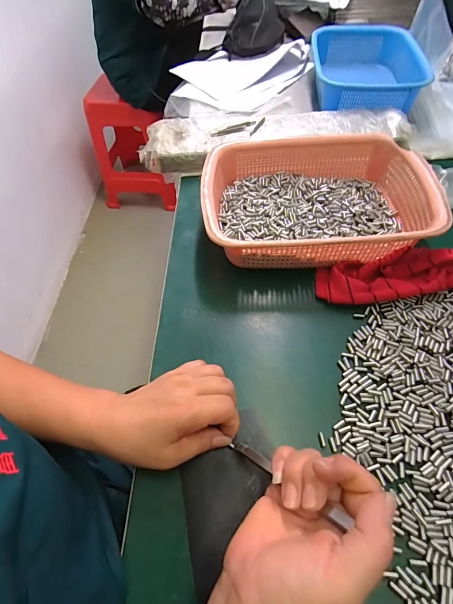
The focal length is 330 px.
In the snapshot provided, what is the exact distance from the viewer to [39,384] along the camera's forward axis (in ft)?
1.03

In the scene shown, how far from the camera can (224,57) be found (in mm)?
829

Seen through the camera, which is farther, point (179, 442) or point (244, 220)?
point (244, 220)

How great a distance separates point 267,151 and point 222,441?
412mm

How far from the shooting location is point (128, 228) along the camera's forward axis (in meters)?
1.60

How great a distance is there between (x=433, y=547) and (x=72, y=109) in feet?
5.31

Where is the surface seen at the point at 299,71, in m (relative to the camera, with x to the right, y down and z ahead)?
(0.171, -0.541, 0.765)

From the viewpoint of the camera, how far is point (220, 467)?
310mm

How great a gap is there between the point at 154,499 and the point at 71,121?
4.805ft

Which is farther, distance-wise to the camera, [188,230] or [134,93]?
[134,93]

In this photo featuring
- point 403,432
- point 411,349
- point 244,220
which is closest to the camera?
point 403,432

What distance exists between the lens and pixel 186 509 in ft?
0.96

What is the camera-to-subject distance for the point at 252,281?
0.44m

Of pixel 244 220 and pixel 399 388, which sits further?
pixel 244 220

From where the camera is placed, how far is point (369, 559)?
178mm

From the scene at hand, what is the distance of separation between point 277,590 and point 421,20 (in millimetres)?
951

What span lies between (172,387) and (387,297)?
0.27m

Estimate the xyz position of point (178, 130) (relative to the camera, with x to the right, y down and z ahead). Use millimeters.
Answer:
(-84, -300, 570)

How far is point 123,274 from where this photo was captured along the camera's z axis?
4.922 feet

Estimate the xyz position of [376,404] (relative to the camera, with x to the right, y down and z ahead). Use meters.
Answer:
(0.154, 0.105, 0.334)

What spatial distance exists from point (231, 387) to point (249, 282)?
16.5 centimetres

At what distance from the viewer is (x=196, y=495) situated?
299mm

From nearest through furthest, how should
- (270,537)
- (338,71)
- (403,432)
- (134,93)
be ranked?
1. (270,537)
2. (403,432)
3. (338,71)
4. (134,93)
